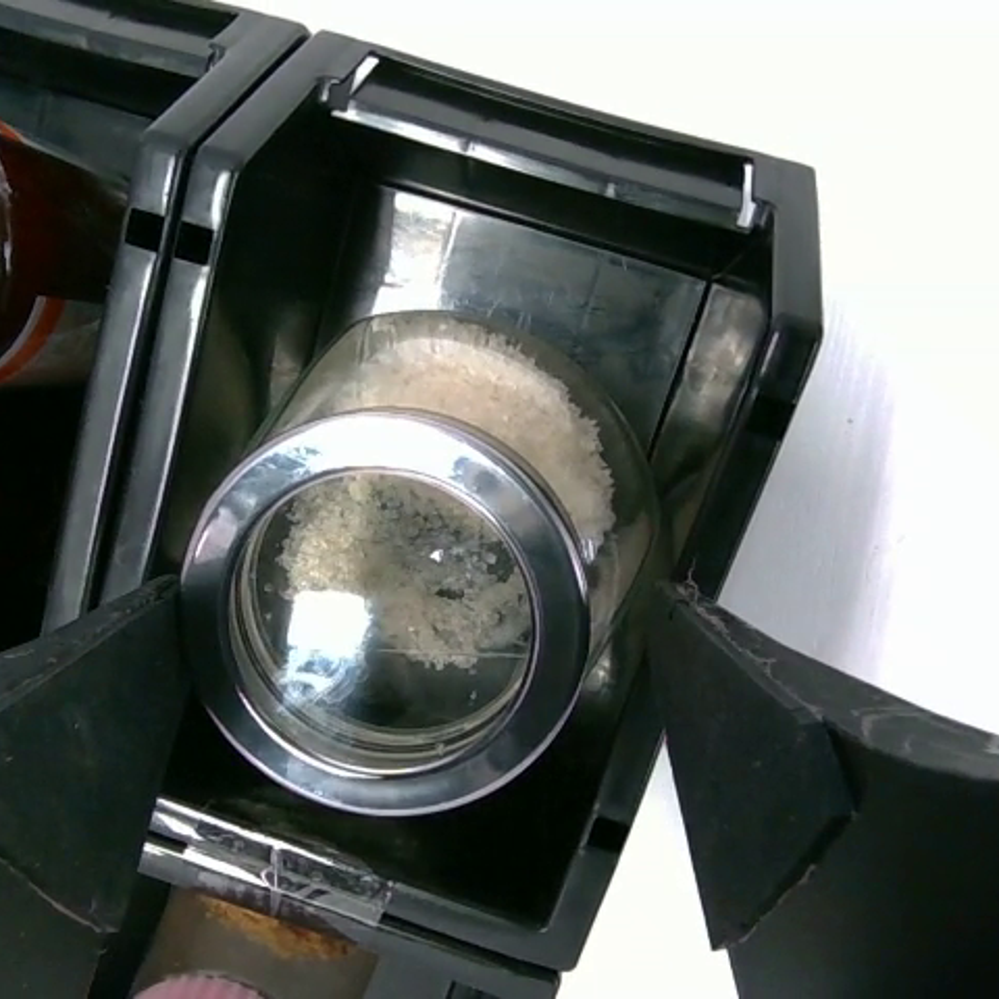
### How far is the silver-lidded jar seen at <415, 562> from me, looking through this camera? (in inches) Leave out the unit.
5.3

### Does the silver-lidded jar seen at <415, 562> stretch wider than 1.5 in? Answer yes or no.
Yes

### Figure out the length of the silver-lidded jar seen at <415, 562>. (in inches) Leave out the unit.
3.7

